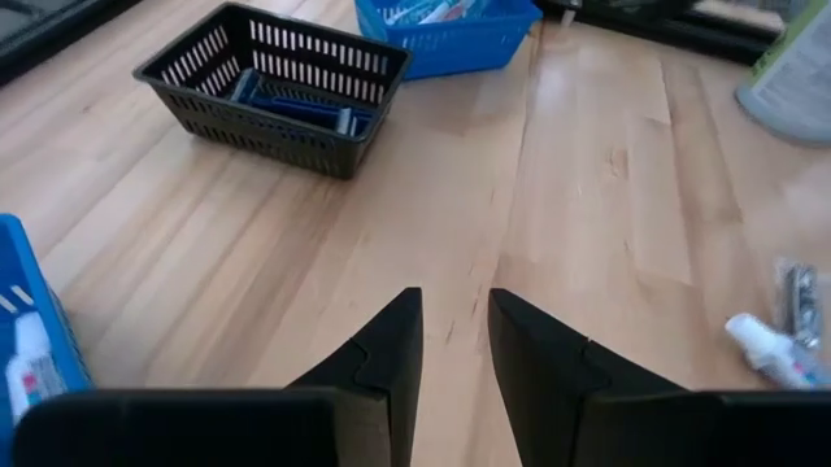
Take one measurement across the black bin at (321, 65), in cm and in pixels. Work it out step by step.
True size ≈ 15.4 cm
Edges: (161, 50), (383, 117)
Apparent size = √((383 − 161)² + (117 − 50)²) = 232 px
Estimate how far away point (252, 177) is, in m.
0.291
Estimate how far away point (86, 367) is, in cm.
20.4
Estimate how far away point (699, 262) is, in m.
0.297
